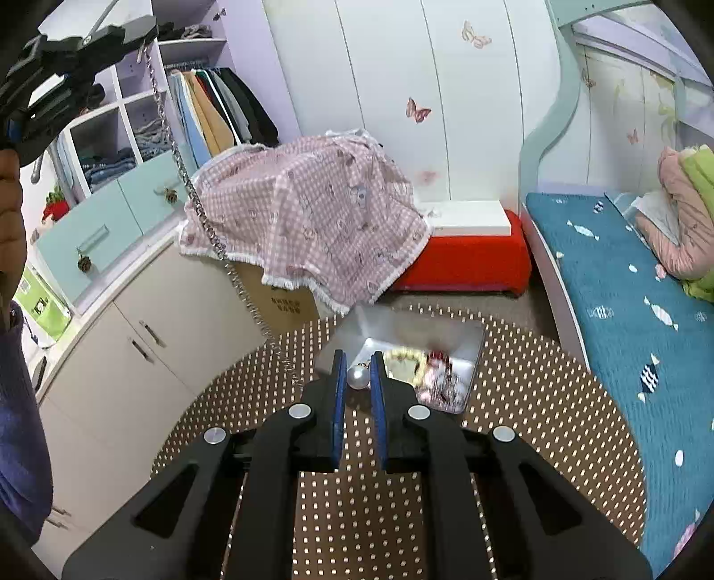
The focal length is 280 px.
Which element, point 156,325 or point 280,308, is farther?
point 280,308

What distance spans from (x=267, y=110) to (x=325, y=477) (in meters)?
1.530

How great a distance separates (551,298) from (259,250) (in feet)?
3.523

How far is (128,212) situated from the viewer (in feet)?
2.234

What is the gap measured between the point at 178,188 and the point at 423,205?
112.2cm

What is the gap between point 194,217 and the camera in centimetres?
87.4

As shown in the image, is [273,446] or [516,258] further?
[516,258]

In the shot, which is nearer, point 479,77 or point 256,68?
point 479,77

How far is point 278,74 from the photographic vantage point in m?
1.041

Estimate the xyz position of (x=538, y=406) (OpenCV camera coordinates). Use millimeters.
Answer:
(186, 118, 218)

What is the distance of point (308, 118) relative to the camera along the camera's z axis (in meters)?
1.236

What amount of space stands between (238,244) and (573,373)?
1.029m

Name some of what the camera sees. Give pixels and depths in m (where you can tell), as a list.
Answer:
- teal blanket (625, 304)
- red bench (464, 258): 1.168 m
- dark box (475, 338): 0.253 m
- brown dotted table (535, 401): 0.223 m
- cardboard box (285, 304): 1.106 m
- long silver chain (196, 196)

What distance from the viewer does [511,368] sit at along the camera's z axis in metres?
0.262

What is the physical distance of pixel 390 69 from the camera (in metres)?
0.980

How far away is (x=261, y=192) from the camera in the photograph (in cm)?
75.6

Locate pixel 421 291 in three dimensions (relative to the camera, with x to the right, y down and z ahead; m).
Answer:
(0.342, 0.005, 1.429)

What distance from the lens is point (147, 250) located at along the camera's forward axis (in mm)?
761
